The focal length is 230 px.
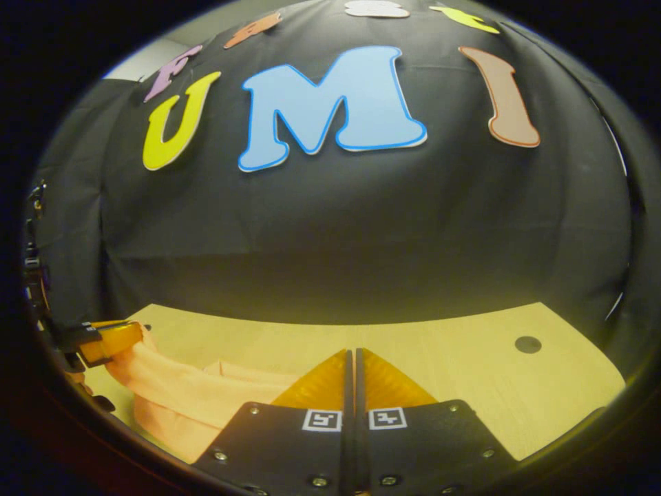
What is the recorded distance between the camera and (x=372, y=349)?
351mm

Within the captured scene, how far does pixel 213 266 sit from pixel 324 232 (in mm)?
298

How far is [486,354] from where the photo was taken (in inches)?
10.28

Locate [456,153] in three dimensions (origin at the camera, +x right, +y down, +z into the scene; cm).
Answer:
(21.9, -19.5, 31.2)

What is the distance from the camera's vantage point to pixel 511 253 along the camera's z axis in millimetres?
339

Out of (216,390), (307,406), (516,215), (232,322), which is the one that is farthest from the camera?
(232,322)

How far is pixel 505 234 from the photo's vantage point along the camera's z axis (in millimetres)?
332

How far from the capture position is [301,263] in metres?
0.433

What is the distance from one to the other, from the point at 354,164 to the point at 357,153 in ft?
0.075

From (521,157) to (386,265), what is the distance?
15.30 inches

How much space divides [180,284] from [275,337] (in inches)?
14.31

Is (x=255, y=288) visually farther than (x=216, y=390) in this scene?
Yes

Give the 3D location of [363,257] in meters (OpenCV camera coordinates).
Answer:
(0.061, 0.020, 0.406)

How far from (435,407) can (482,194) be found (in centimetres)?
40.4

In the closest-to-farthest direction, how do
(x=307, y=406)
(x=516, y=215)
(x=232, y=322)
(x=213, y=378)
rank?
(x=307, y=406), (x=213, y=378), (x=516, y=215), (x=232, y=322)

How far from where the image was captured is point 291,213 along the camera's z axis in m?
0.410

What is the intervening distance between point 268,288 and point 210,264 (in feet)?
0.559

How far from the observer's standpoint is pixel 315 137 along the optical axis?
0.363 meters

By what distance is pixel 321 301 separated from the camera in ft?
1.478

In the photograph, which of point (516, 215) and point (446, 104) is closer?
point (446, 104)

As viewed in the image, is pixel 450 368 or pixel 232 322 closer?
pixel 450 368

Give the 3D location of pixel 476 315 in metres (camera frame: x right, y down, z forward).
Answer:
(0.325, 0.172, 0.393)

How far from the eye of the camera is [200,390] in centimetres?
22.9
